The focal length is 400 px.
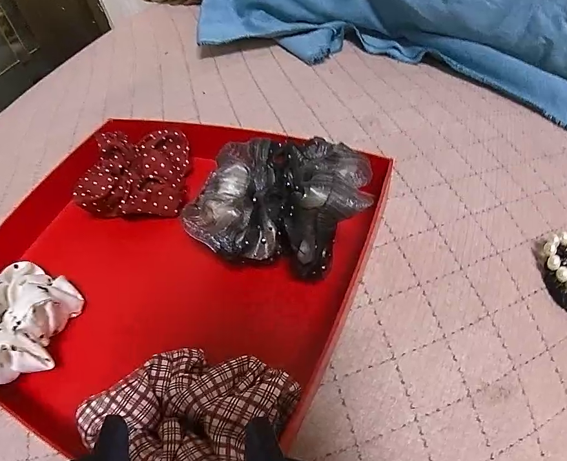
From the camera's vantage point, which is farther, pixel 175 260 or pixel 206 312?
pixel 175 260

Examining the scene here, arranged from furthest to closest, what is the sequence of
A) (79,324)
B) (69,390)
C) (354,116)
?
(354,116), (79,324), (69,390)

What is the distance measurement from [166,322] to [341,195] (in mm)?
115

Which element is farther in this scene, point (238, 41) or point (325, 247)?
point (238, 41)

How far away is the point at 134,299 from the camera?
0.715ft

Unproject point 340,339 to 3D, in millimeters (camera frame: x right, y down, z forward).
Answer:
(31, 55, 202)

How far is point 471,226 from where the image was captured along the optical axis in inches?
9.99

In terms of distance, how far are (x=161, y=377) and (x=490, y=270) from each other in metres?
0.203

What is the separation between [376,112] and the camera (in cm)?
35.7

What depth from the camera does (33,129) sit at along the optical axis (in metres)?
0.422

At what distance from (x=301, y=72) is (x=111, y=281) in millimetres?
312

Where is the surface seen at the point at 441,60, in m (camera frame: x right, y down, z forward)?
(0.204, -0.217, 0.436)

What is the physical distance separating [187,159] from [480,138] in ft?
0.842

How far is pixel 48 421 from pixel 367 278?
7.69 inches

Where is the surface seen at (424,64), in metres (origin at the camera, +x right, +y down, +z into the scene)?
(0.180, -0.207, 0.438)

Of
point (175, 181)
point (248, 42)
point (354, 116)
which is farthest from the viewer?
point (248, 42)

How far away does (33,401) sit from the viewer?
0.556 feet

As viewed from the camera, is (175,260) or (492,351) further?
(175,260)

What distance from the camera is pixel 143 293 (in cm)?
22.1

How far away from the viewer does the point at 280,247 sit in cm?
21.3

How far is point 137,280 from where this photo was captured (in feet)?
0.745

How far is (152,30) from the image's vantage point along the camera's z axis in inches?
23.16

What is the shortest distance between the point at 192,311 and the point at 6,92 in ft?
3.113
